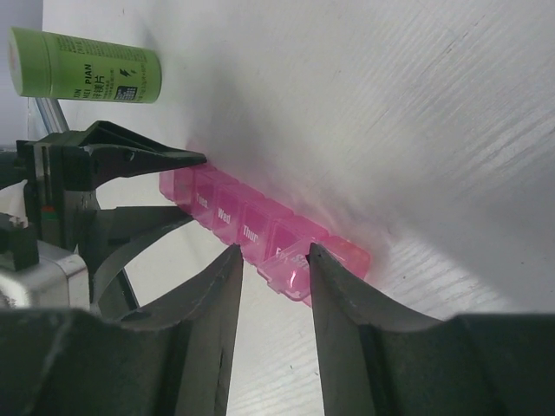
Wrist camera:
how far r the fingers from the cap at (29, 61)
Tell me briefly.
Distance from the fingertips to the cap at (29, 61): 9.4 in.
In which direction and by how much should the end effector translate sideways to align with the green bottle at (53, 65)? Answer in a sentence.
With respect to the gripper tips, the lateral displacement of the green bottle at (53, 65) is 6.6 in to the left.
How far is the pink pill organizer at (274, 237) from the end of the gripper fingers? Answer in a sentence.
From the end effector fingertips to the pink pill organizer at (274, 237) it is 1.8 in.
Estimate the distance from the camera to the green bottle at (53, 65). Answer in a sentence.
The z-distance from the camera to the green bottle at (53, 65) is 9.9 in.
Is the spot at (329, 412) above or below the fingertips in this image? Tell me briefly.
In the image, the spot at (329, 412) is below the fingertips.
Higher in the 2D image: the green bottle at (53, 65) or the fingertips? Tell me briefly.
In the 2D image, the green bottle at (53, 65) appears higher than the fingertips.
